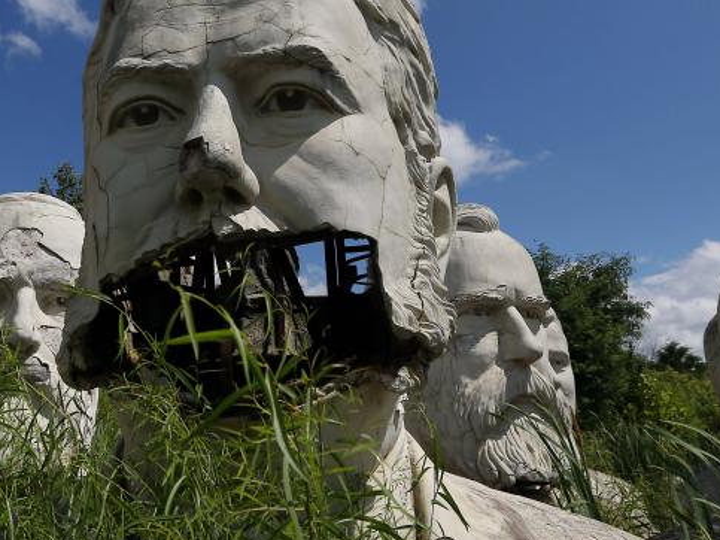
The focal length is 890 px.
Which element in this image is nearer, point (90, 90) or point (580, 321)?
point (90, 90)

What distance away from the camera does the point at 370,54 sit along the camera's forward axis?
196 centimetres

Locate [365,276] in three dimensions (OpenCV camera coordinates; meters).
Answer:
(0.01, 0.01, 1.79)

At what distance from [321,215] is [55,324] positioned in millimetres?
2617

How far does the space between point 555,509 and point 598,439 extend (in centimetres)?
486

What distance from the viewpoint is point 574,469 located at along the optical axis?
2801 millimetres

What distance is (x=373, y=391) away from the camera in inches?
69.2

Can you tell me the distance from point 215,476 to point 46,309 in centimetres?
320

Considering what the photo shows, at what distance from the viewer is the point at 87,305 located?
1.70m

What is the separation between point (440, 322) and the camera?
1892 mm

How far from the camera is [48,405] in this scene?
1.19 meters

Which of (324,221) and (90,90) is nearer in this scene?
(324,221)

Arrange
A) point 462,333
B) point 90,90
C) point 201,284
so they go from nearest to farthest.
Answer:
point 201,284
point 90,90
point 462,333

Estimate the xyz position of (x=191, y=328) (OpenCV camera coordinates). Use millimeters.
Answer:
(-166, 58, 863)

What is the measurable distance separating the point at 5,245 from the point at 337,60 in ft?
8.70

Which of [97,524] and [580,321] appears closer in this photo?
[97,524]

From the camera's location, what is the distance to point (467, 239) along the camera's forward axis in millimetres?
6164

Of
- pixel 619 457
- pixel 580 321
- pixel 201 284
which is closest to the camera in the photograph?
pixel 201 284

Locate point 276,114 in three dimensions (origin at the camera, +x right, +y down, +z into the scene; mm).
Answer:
(-167, -310, 1770)

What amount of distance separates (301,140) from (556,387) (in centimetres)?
488

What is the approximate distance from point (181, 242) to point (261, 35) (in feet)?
1.51

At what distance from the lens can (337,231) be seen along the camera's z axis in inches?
68.1

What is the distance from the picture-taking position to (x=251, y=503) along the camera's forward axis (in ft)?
3.70
